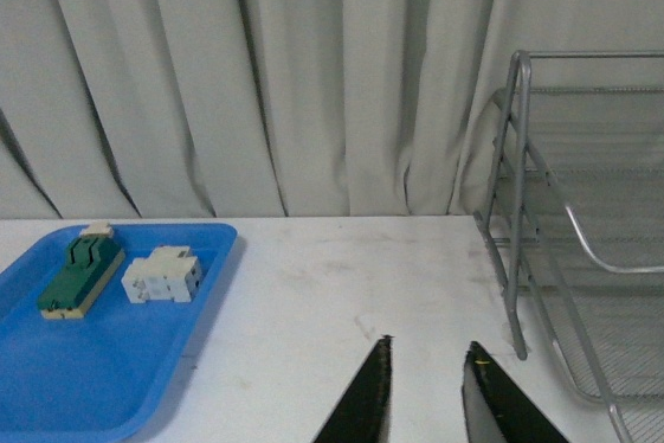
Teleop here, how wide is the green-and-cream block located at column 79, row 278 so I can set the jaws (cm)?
5.4 cm
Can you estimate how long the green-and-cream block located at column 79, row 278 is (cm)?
12.4 cm
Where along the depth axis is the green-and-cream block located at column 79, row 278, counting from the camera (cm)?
53.9 cm
